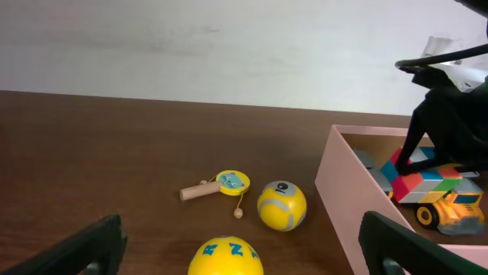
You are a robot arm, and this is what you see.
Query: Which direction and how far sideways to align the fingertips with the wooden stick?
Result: Around 6.8 centimeters left.
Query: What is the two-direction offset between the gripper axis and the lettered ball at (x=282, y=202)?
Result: Shift 4.2 centimeters right and 11.2 centimeters down.
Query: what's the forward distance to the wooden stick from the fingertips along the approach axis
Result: That'd be 19.0 centimeters.
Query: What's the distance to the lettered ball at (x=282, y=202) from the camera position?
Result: 27.3 centimeters, roughly.
